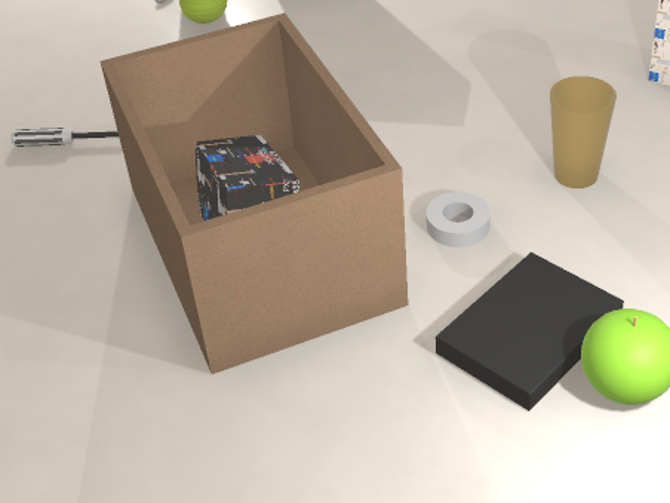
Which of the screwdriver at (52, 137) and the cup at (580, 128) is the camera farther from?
screwdriver
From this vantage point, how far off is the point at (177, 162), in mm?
1219
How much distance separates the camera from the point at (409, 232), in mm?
1147
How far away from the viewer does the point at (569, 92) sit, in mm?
1156
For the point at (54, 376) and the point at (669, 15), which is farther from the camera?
point at (669, 15)
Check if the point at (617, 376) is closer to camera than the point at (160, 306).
Yes.
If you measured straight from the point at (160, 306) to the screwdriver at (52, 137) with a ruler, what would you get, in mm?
317
